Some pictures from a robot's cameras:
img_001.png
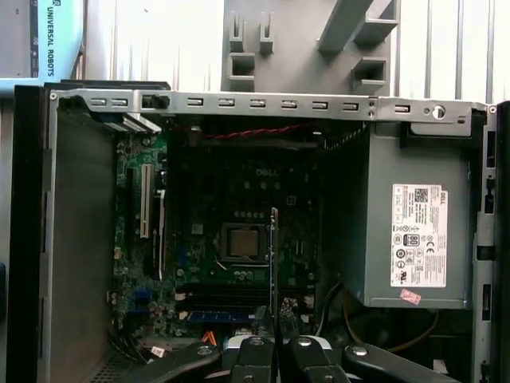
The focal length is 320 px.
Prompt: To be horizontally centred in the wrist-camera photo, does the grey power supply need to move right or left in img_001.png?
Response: left

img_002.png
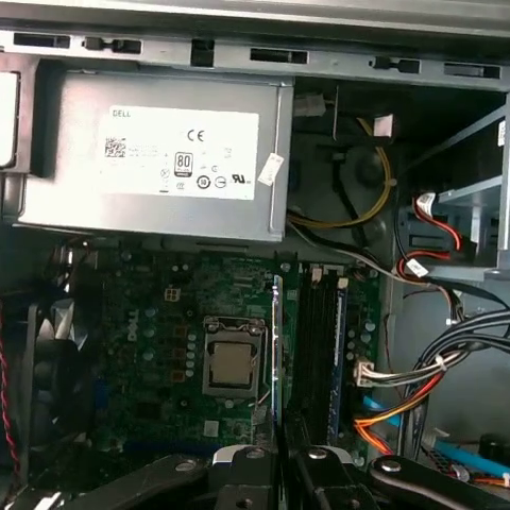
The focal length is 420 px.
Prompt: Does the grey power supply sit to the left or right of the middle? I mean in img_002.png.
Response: left

